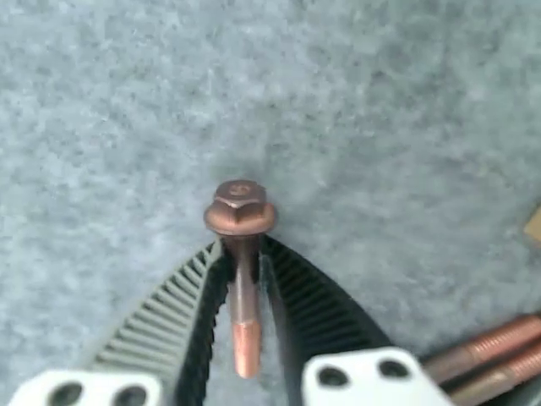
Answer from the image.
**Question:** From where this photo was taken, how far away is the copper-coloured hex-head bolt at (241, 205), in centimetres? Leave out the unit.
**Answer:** 10.4

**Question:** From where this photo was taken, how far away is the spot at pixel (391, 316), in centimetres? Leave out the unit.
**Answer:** 14.0

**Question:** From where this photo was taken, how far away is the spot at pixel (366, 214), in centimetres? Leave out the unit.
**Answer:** 12.9

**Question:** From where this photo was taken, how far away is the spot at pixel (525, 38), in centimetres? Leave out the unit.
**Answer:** 11.6

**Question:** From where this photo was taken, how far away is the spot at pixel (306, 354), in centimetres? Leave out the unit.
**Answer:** 8.1

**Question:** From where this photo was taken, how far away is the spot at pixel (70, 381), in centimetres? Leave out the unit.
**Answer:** 6.9

